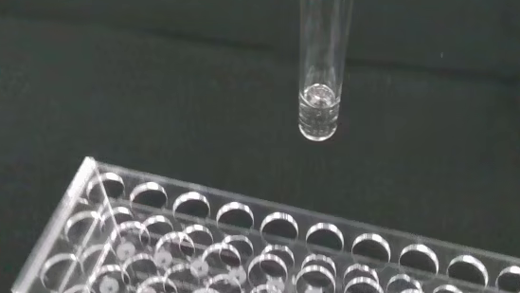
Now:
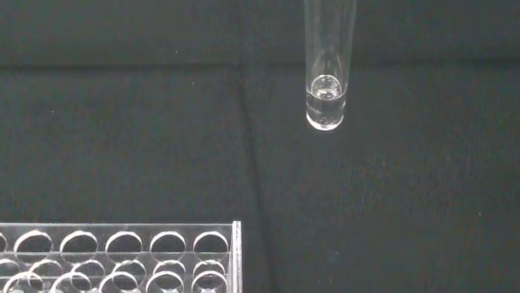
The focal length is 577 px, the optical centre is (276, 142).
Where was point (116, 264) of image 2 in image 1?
[410, 280]
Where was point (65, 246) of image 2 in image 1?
[357, 247]
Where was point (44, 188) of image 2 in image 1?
[334, 180]
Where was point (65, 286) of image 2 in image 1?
[356, 291]
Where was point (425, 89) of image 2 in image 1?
out of view
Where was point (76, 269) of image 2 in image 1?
[367, 275]
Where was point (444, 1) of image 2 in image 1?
out of view
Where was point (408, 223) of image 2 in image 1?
out of view
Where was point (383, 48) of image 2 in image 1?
out of view
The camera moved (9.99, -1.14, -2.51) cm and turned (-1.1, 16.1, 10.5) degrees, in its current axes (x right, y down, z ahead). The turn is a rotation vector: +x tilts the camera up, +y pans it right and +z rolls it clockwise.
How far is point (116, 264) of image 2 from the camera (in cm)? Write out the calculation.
Same point in image 1: (410, 280)
Lens distortion: small
With the camera's turn undone = (410, 280) rotated by (1.1, -16.1, -10.5) degrees = (267, 253)
Parallax in x = 267 - 116 = 151 px
Pixels from centre = 267 - 276 = -9 px
Depth = (focal length × move right - pixels from centre × move ahead) / parallax = (577 × 9.99 - (-9) × (-2.51)) / 151 = (5764.23 - 22.59) / 151 = 5741.64 / 151 = 38.0 cm
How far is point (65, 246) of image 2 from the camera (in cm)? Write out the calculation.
Same point in image 1: (357, 247)
Lens distortion: small
With the camera's turn undone = (357, 247) rotated by (1.1, -16.1, -10.5) degrees = (211, 234)
Parallax in x = 211 - 65 = 146 px
Pixels from centre = 211 - 276 = -65 px
Depth = (focal length × move right - pixels from centre × move ahead) / parallax = (577 × 9.99 - (-65) × (-2.51)) / 146 = (5764.23 - 163.15) / 146 = 5601.08 / 146 = 38.4 cm
